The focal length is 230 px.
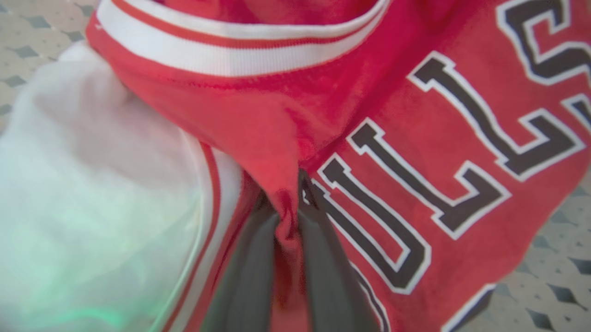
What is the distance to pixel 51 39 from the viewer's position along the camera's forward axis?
90 millimetres

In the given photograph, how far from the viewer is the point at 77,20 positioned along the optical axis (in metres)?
0.095

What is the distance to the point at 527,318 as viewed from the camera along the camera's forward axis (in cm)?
7.8

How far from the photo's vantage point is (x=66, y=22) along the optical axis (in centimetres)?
9.2
